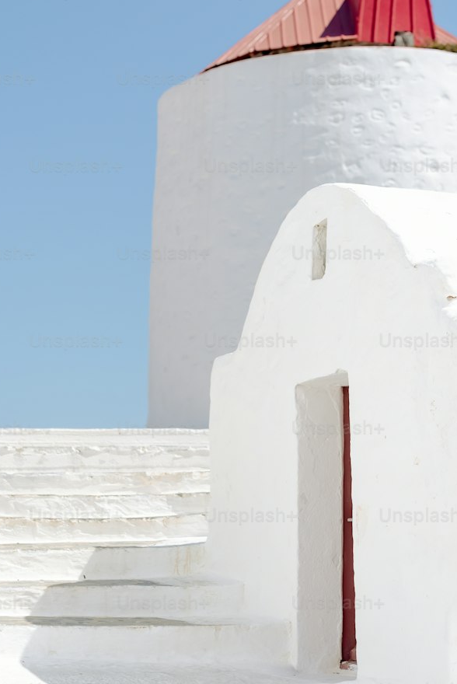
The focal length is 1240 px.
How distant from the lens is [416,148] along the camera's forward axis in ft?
43.7

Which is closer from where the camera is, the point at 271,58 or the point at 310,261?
the point at 310,261

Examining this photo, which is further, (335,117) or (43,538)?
(335,117)

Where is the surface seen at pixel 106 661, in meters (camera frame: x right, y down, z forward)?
(-0.66, 1.74, 6.90)

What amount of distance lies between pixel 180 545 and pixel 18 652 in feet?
6.35

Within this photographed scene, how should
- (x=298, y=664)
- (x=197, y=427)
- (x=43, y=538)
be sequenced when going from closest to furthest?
(x=298, y=664) → (x=43, y=538) → (x=197, y=427)

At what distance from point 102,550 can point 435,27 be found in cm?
833

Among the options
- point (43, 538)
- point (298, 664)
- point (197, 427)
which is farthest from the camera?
point (197, 427)

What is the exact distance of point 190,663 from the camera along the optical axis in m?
6.95

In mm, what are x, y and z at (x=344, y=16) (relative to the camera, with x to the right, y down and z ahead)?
(1337, -3752, 14111)

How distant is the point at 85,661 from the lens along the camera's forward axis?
6.87 metres

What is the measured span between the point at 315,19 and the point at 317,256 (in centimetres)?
769

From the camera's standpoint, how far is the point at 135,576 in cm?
841

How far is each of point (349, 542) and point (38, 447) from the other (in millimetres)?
3469

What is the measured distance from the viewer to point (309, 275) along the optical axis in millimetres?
7307

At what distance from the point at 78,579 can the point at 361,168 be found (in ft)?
21.6

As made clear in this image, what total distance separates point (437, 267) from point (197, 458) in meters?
4.68

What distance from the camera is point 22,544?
26.8ft

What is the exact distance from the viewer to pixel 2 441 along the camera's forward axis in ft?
34.3

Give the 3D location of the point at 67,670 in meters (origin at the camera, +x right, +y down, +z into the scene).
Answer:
(-0.84, 1.72, 6.65)

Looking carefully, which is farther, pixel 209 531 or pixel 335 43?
pixel 335 43

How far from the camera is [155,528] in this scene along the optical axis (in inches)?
358

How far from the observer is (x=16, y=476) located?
9294mm
